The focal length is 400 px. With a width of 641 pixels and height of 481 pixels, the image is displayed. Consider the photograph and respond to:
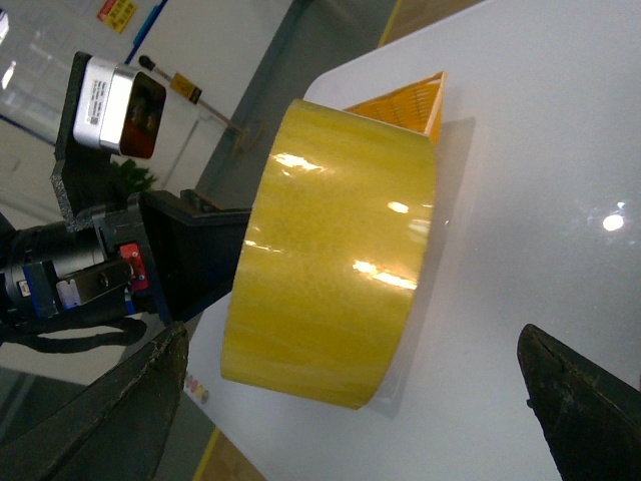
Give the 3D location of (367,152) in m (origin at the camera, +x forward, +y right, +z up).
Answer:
(0.108, 0.013, 0.025)

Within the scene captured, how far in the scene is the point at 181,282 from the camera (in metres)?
0.17

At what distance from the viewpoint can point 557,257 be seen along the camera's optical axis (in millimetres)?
389

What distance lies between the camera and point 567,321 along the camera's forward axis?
356 millimetres

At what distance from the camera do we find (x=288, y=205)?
100mm

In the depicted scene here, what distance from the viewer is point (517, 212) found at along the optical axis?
441 millimetres

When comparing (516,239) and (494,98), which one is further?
(494,98)

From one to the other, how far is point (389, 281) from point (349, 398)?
1.64 inches

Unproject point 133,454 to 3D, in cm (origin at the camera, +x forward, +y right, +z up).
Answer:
(7.6, -3.6, -4.0)

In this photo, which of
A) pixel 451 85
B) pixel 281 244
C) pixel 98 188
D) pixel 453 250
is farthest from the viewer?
pixel 451 85

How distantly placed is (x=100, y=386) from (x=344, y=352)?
0.06 m

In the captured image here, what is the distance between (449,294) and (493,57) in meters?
0.36

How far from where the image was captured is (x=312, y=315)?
102 mm

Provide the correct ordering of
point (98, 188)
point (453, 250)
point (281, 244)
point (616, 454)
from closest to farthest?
point (616, 454)
point (281, 244)
point (98, 188)
point (453, 250)

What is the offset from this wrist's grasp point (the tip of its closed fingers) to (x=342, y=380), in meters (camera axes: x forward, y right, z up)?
(0.012, -0.002, -0.016)

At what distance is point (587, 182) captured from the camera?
400mm

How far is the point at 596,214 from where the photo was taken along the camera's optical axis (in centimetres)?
38.0

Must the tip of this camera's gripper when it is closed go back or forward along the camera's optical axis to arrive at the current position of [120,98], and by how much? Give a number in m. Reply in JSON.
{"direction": "forward", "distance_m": 0.073}

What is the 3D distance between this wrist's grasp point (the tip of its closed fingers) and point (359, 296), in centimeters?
1.0

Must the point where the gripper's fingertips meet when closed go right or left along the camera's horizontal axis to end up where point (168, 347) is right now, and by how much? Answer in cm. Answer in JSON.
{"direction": "left", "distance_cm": 4.1}

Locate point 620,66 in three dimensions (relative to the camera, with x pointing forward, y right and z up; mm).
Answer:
(430, 327, 194)

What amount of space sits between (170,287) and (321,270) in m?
0.09

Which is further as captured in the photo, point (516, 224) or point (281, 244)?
point (516, 224)

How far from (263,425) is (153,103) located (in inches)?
19.78

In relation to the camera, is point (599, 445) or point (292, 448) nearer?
point (599, 445)

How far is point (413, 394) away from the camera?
0.43 metres

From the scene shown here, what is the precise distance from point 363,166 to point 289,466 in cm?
50.8
